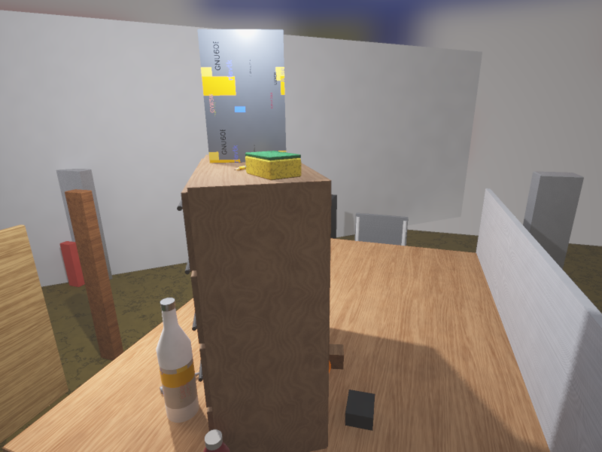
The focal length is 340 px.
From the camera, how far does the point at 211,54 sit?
0.751 metres

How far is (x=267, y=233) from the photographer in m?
0.576

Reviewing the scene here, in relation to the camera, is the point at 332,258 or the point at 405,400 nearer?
the point at 405,400

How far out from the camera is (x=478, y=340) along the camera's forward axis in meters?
1.095

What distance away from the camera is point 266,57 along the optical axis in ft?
2.500

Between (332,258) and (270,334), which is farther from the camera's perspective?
(332,258)

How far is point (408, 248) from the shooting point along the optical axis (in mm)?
1862

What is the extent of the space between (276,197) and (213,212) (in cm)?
10.3

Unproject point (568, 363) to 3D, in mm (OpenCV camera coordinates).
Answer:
(533, 274, 686)

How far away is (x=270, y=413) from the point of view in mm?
687

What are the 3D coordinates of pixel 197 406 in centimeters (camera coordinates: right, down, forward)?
(-25.3, 44.1, 84.3)

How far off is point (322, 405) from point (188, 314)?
721 mm

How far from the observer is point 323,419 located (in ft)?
2.364

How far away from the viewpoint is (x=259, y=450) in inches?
27.93

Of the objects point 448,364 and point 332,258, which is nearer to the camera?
point 448,364

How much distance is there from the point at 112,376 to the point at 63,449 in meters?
0.223

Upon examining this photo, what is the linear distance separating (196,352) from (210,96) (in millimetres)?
746
